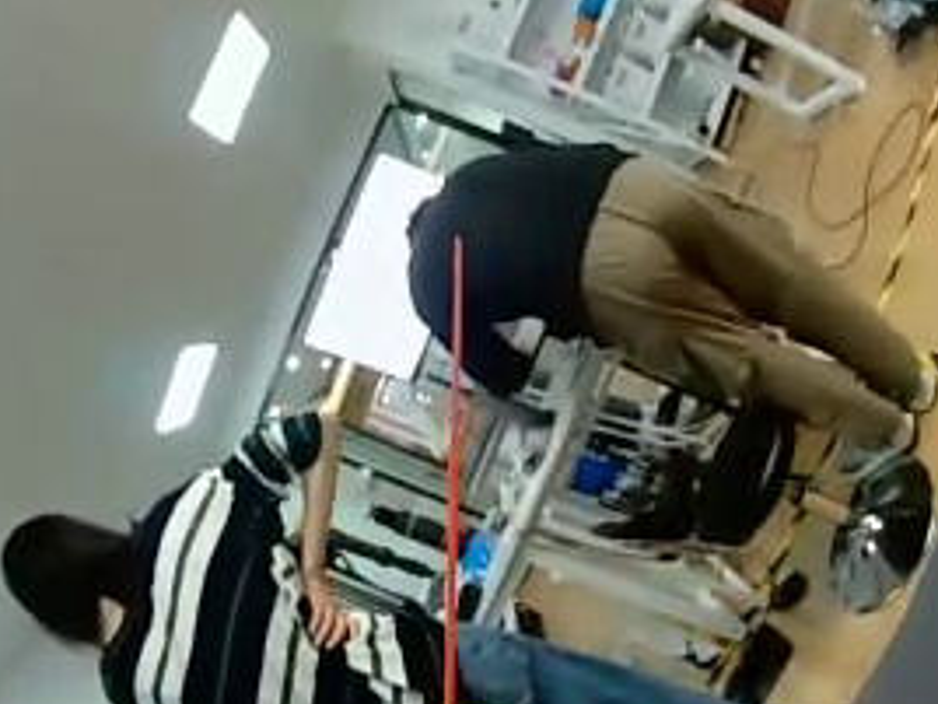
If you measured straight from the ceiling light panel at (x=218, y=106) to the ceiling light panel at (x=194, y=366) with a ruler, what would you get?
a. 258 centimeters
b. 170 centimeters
b.

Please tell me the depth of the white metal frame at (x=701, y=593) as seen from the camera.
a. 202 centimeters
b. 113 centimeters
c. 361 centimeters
a.

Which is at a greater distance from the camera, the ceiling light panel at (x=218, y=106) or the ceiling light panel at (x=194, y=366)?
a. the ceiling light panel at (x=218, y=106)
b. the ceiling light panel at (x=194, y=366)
b.

